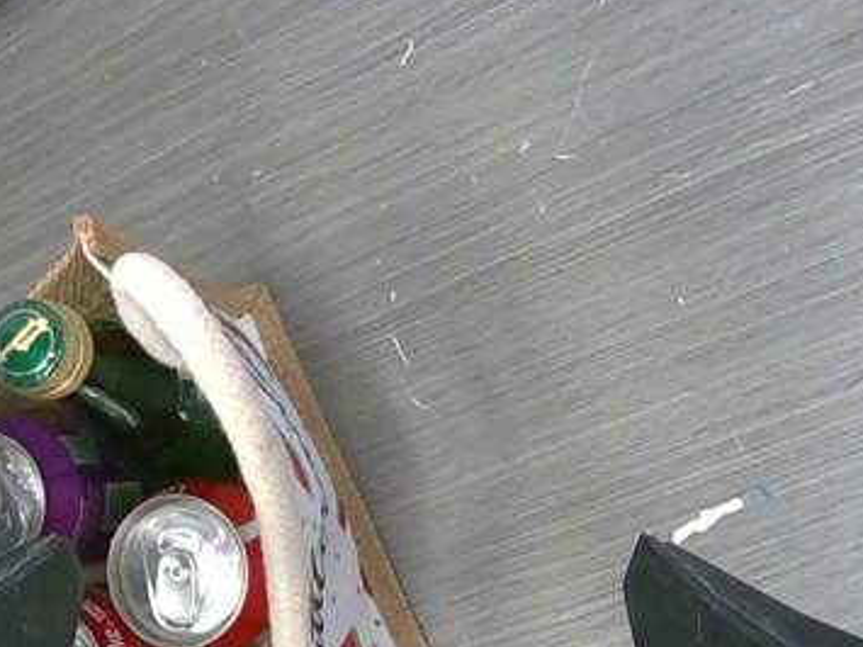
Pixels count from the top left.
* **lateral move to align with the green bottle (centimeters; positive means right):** -8.3
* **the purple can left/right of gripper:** left
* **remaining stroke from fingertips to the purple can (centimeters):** 13.4
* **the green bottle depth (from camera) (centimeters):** 26.3
